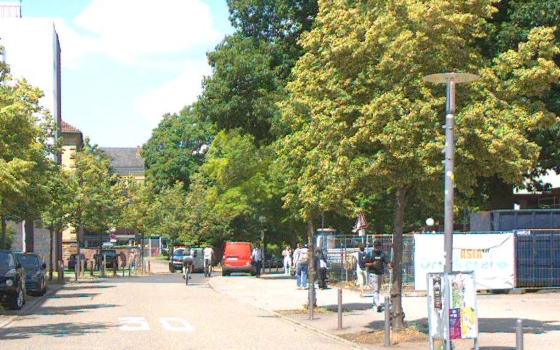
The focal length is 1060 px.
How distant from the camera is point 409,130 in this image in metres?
17.8

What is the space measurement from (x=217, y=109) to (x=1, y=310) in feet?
69.4

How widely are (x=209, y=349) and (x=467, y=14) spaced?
7265 millimetres

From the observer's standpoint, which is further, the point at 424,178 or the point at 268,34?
the point at 268,34

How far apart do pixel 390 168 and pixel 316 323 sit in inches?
235

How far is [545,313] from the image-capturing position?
25004mm

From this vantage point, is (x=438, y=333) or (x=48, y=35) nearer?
(x=438, y=333)

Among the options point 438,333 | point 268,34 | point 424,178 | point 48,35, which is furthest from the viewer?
point 48,35

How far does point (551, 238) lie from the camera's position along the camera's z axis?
3581cm

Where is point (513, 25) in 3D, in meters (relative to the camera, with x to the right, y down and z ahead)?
(8.27, -5.02, 38.70)

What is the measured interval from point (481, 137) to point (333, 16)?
328 cm

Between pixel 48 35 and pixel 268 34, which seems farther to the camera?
pixel 48 35

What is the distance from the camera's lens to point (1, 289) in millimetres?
27812

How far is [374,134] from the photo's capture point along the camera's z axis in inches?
722

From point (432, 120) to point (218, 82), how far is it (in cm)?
2973

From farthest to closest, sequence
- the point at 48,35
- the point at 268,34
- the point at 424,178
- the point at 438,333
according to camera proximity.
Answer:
the point at 48,35 > the point at 268,34 > the point at 424,178 > the point at 438,333

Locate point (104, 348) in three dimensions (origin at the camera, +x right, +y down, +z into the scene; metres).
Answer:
(-2.84, 2.66, 16.87)

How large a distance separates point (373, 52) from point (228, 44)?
94.7 ft

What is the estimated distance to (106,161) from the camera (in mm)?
59097

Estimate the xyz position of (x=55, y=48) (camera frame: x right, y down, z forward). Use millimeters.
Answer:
(-16109, -8657, 76003)

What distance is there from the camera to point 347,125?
18.7 meters

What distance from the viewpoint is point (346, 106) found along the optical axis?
18.7m

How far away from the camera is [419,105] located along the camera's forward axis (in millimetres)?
18022
